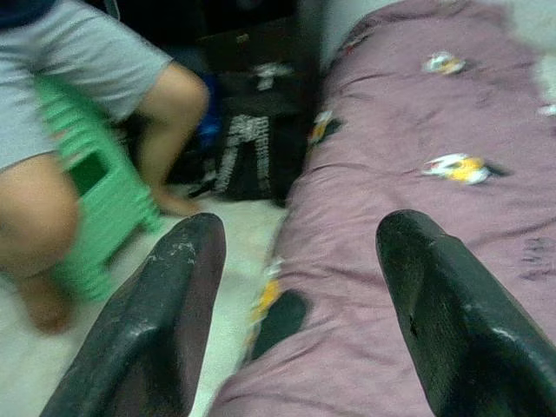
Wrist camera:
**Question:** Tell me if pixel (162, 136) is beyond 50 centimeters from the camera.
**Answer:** Yes.

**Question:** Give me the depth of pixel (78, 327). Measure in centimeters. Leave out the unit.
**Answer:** 93

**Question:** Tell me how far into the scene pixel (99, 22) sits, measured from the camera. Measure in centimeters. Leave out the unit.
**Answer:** 76

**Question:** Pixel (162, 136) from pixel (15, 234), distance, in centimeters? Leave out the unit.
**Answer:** 46

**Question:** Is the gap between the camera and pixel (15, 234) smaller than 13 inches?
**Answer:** No.

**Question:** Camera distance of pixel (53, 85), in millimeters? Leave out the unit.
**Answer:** 772

